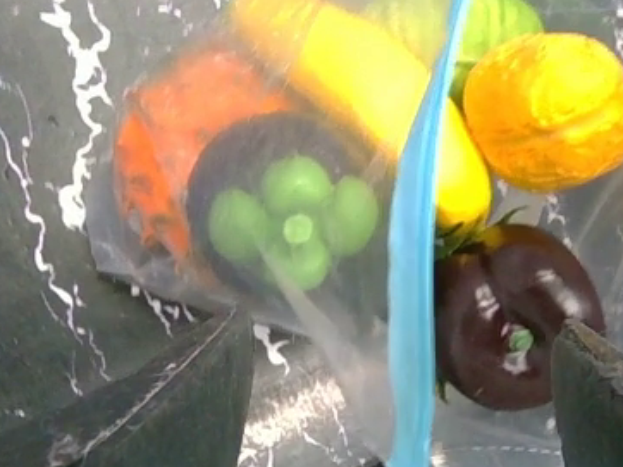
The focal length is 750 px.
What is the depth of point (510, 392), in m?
0.24
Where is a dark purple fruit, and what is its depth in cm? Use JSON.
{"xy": [515, 288], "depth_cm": 24.0}
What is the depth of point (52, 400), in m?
0.35
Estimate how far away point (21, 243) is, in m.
0.35
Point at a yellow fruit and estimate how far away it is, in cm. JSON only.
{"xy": [551, 107], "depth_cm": 24.5}
